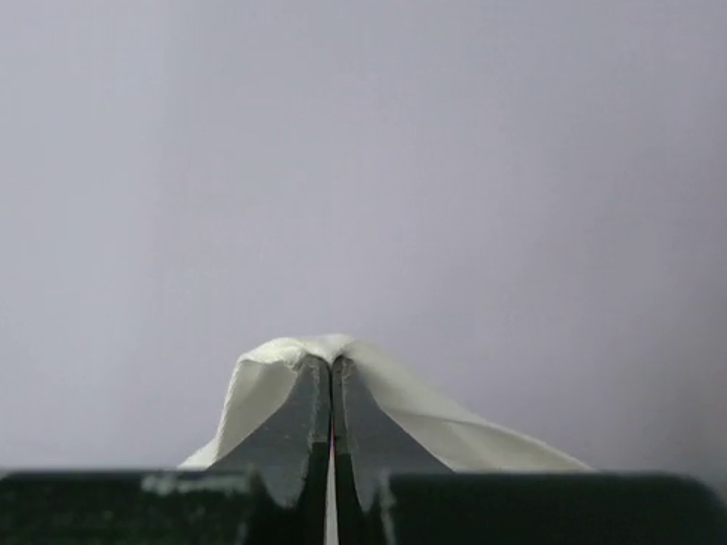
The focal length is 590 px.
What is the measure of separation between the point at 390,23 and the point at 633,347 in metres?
0.242

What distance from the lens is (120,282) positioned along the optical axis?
36.7cm

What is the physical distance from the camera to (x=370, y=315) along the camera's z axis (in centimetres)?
36.7

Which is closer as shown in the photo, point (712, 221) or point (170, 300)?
point (712, 221)

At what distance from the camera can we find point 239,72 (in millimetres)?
283

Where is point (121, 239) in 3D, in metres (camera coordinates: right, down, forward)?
(-0.146, -0.020, 0.347)

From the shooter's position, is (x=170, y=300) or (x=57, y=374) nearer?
(x=170, y=300)

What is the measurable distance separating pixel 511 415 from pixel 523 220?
159 mm

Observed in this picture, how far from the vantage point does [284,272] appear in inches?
13.86

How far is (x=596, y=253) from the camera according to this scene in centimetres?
32.7

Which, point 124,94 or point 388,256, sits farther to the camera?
point 388,256

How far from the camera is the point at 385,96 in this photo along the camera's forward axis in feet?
0.934

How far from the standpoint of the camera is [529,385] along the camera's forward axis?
39.2 cm

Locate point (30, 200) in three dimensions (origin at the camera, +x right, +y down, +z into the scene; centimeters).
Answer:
(-19.7, -4.2, 33.6)

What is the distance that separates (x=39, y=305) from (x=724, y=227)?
16.44 inches

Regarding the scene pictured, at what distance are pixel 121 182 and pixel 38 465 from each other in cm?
32.2

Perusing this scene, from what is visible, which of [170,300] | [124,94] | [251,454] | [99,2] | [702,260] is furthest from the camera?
[170,300]

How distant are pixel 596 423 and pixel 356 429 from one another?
36.2 centimetres

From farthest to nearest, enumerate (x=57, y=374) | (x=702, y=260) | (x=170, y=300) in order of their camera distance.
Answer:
(x=57, y=374) → (x=170, y=300) → (x=702, y=260)

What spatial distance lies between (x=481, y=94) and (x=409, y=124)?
0.119ft

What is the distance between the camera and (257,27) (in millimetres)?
270

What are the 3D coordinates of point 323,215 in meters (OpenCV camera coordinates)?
(-0.023, -0.031, 0.327)

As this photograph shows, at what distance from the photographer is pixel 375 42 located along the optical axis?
0.270 m
